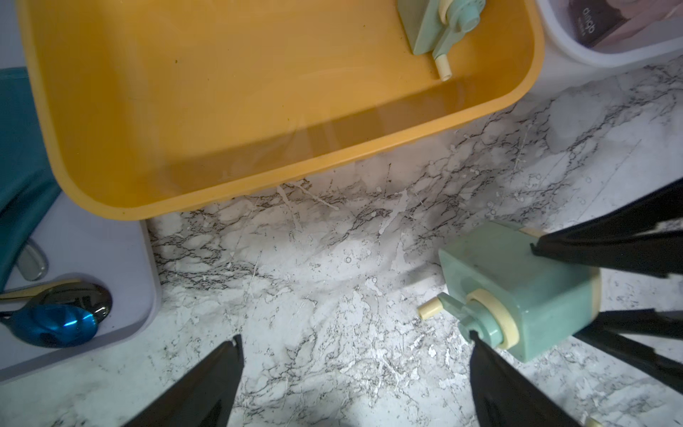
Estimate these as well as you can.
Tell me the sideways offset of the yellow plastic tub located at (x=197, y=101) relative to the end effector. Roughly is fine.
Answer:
left: 0.14 m
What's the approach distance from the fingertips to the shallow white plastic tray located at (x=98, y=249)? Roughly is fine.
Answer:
approx. 0.11 m
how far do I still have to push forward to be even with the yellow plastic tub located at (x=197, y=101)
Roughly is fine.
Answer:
approx. 0.18 m
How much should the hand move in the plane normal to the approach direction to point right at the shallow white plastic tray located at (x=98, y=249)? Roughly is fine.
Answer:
left: 0.22 m, down: 0.03 m
